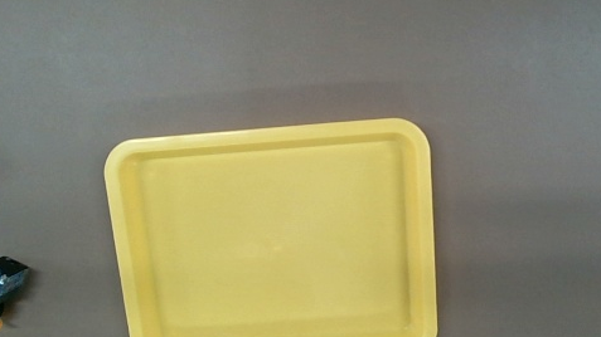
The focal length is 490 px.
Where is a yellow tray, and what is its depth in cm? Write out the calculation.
Pixel: (274, 248)
Edge pixels: (119, 262), (434, 238)
Size in pixels = sqrt((434 - 119)^2 + (262 - 238)^2) = 316 px
True size: about 33.3 cm
Distance = focal length * true size / size in pixels = 490 * 33.3 / 316 = 51.6 cm
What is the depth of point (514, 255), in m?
0.537
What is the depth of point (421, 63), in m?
0.504
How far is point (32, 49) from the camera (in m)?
0.505
